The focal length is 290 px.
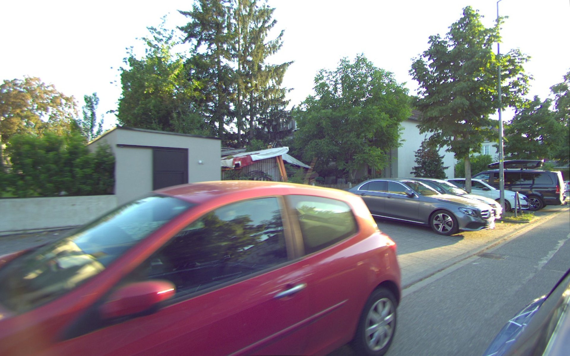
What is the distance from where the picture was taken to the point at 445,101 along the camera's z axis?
40.5 ft

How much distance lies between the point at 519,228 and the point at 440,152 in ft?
44.9

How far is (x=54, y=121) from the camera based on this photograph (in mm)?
47367

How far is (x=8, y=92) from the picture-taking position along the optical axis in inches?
1732

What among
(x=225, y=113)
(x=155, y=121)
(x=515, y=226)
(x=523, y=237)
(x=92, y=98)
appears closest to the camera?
(x=523, y=237)

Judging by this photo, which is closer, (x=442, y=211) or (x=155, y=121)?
(x=442, y=211)

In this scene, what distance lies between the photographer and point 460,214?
7.66 m

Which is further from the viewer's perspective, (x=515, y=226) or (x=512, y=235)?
(x=515, y=226)

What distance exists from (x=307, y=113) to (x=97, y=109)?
39.5 ft

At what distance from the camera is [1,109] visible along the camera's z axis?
42302 mm

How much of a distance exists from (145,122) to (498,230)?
18754 mm

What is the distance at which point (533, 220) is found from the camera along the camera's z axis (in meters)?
10.3

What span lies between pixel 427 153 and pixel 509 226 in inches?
529

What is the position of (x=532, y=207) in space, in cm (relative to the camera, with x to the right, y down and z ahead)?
(1209, 152, 1418)

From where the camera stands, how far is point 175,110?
18.7 metres

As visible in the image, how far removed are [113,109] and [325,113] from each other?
1528 cm

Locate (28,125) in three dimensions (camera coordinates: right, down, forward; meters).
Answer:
(-37.46, -6.93, 43.64)

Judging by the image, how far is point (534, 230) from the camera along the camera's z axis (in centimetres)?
855

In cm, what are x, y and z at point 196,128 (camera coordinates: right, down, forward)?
(-576, -306, 2005)

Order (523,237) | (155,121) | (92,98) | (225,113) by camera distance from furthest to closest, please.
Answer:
(225,113)
(155,121)
(92,98)
(523,237)

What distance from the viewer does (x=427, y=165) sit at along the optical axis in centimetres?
2127

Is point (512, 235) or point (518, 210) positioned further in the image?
point (518, 210)

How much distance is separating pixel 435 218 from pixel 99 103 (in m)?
17.9
